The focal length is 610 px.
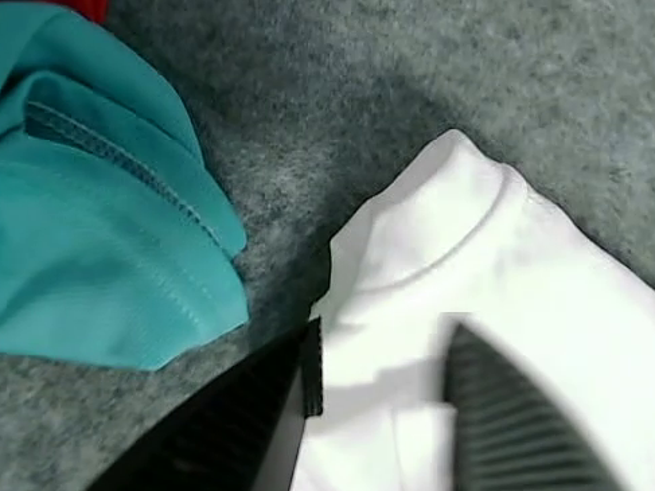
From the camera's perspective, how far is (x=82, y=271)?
14.5 centimetres

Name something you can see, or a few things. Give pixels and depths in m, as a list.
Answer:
- teal shirt (70, 234): 0.147 m

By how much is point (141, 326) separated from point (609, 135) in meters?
0.158

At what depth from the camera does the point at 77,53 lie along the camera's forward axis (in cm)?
14.4

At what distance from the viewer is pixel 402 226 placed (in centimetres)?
15.6

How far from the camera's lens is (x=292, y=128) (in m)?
0.181

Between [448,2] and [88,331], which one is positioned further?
[448,2]

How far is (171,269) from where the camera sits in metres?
0.143

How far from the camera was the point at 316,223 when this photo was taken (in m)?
0.182

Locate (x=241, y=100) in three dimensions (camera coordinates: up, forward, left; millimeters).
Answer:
(42, 178, 25)

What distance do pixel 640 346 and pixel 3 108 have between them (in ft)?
0.588

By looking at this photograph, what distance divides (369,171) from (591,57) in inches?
3.31

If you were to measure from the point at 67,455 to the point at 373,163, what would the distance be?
0.390ft

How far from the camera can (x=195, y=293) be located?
14.4cm

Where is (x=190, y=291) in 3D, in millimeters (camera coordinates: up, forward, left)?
(-11, 144, 32)

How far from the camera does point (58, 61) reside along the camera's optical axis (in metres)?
0.143

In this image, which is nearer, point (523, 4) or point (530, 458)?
point (530, 458)
